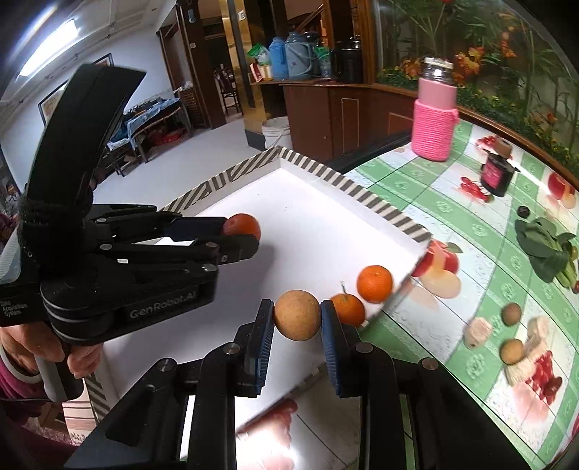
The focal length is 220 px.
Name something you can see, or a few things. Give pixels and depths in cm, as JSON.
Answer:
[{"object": "round tan fruit", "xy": [298, 315], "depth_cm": 10.7}]

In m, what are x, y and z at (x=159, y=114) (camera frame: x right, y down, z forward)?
(-2.043, -2.026, 2.419)

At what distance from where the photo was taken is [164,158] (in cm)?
254.9

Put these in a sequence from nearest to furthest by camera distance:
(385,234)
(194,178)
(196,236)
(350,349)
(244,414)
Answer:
1. (350,349)
2. (244,414)
3. (196,236)
4. (385,234)
5. (194,178)

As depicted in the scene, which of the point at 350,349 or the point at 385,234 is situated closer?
the point at 350,349

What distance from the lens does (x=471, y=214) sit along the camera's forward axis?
22.7 cm

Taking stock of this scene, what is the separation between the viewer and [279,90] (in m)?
1.57

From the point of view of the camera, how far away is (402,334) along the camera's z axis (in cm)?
15.5

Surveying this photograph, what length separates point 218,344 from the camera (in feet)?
0.53

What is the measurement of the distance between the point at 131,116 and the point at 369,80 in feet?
11.61

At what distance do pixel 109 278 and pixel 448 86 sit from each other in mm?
429

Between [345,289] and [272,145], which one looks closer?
[345,289]

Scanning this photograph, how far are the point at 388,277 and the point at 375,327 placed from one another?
4.2cm

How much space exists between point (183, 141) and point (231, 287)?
360.4cm

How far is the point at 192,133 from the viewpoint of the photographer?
9.955 ft

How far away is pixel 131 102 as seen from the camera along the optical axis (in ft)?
8.57

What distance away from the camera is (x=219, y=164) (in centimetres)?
203.8

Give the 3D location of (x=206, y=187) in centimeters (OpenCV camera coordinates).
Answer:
(-10.4, -7.2, 23.9)
